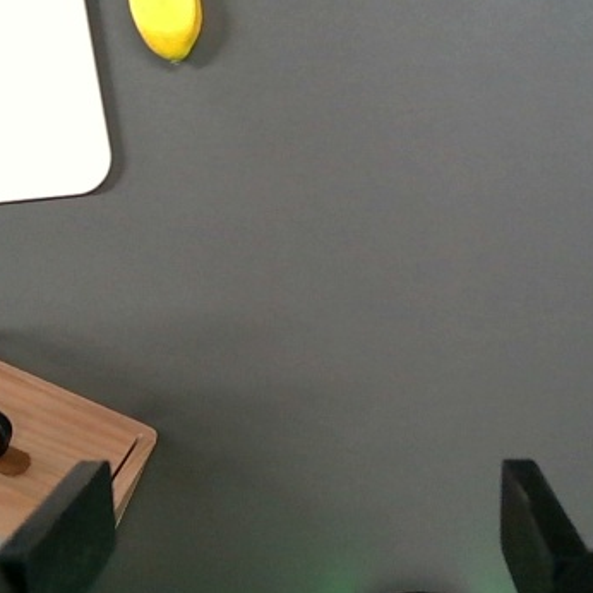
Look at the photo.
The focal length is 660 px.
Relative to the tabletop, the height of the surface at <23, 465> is 12.7 cm.
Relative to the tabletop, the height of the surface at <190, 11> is 3.4 cm.
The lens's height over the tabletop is 59.7 cm.
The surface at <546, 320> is 0.0 cm above the tabletop.
